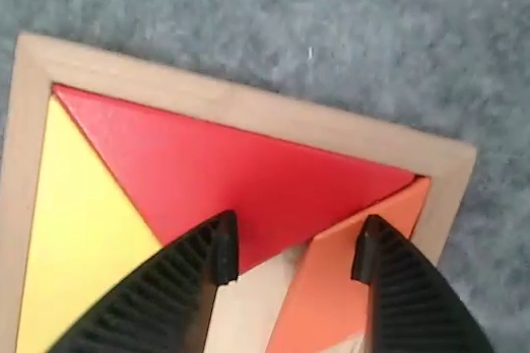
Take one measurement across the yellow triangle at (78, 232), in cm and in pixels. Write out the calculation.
Real size ≈ 3.4 cm
Edge pixels: (33, 227), (157, 243)
Apparent size = √((157 - 33)² + (243 - 227)²) = 125 px
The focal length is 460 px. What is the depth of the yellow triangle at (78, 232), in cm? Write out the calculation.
Distance = focal length × real size / apparent size = 460 × 3.4 / 125 = 12.5 cm
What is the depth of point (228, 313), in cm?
14.0
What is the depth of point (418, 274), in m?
0.102
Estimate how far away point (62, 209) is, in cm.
12.3
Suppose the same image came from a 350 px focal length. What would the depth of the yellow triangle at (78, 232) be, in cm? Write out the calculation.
Distance = focal length × real size / apparent size = 350 × 3.4 / 125 = 9.5 cm
